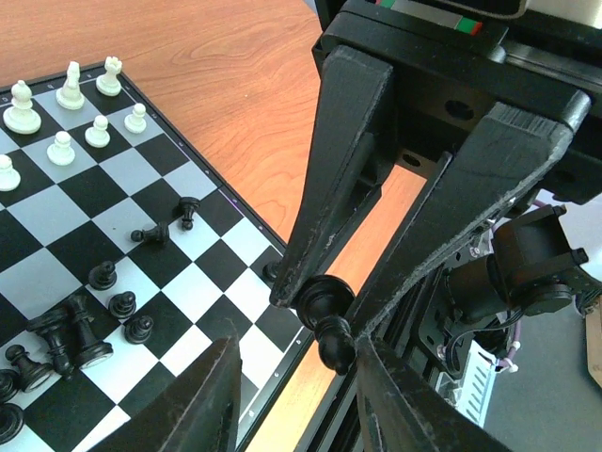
Report the point-to-point distance between the surface at column 515, row 268 and the surface at column 87, row 30. Report lengths in millimetres. No need to be exact. Digits only.
Answer:
446
How far is the surface at column 164, row 284 from where the picture was taken in millimetres? No need to be exact. Digits only.
Answer:
244
Could you tell me how far apart the surface at column 164, row 284 and the surface at column 49, row 248 really are in millimetres? No need to be exact. Digits only.
Answer:
70
So how far is the surface at column 369, row 283 from the surface at column 413, row 427 in millimetres? No need to be exact. Digits only.
Answer:
50
Depth reading at the surface at column 133, row 39 in millimetres? No need to be exact. Digits only.
Answer:
349
